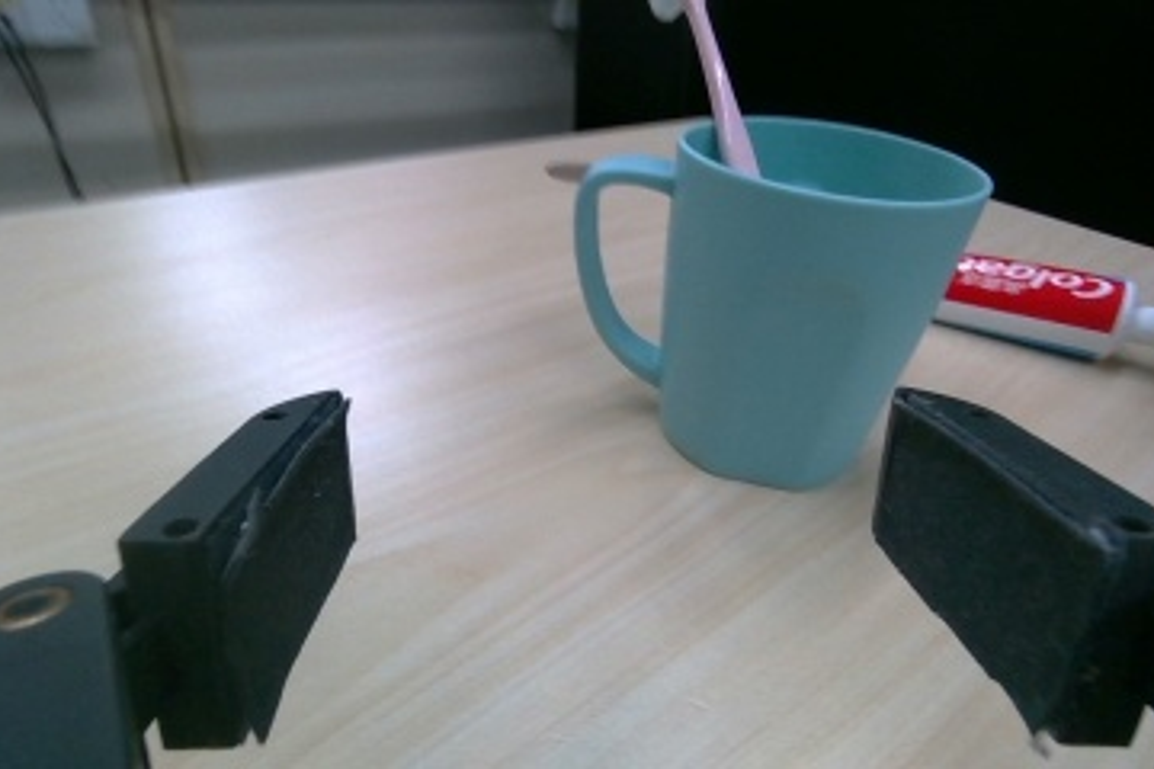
A gripper closing on the teal cup needs an opening of about 11.0 centimeters.
In the depth comparison of the teal cup and the toothpaste tube, the closer one is the teal cup.
Taking depth into account, the toothpaste tube at (1069, 312) and the teal cup at (815, 248) are 20.9 centimeters apart.
